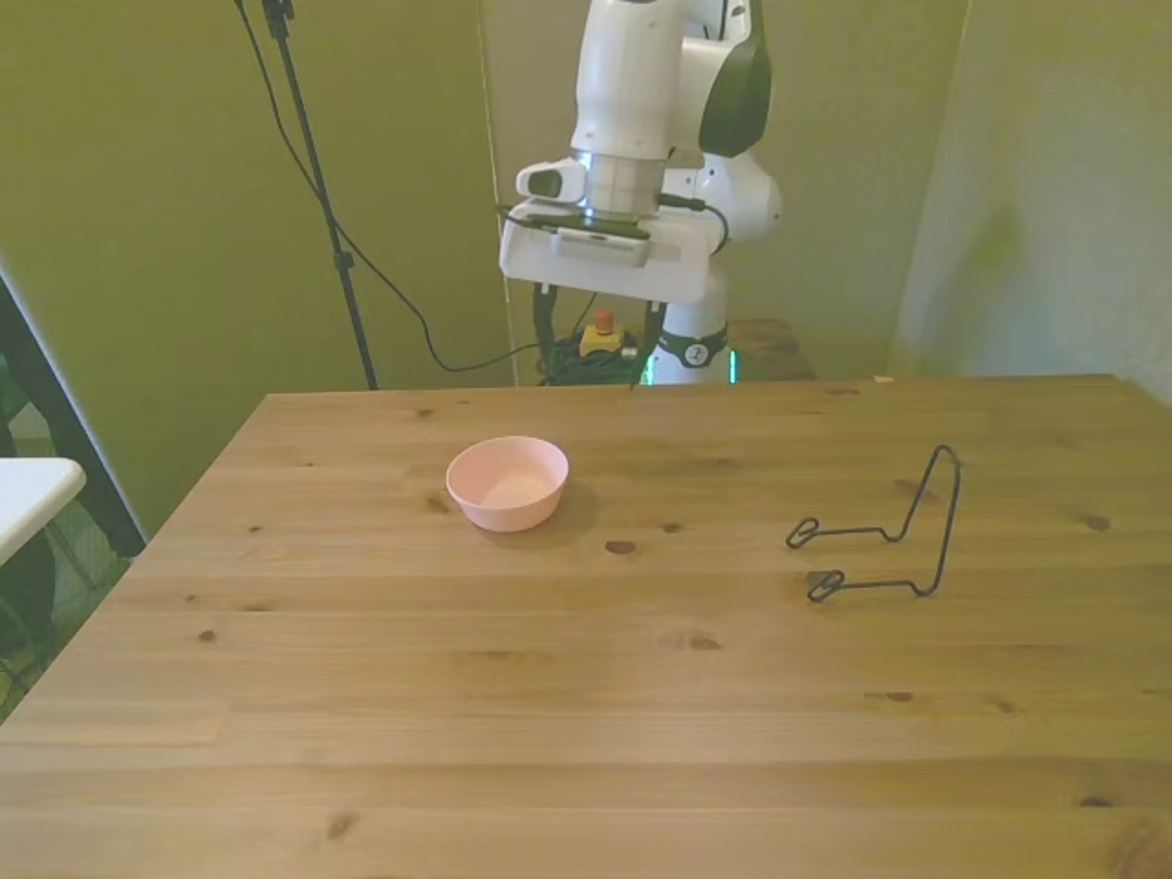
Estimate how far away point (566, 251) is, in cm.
68.1
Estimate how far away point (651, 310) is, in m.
0.699
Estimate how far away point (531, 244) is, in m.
0.684
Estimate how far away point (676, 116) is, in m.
0.669
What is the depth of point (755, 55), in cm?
65.1
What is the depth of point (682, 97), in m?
0.658
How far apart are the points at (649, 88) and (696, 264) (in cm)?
15.4
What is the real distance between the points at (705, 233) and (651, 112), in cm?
11.5
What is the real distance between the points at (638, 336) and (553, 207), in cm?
14.6
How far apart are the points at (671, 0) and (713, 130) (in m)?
0.123
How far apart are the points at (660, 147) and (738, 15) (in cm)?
20.0
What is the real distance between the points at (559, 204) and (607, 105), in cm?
9.5
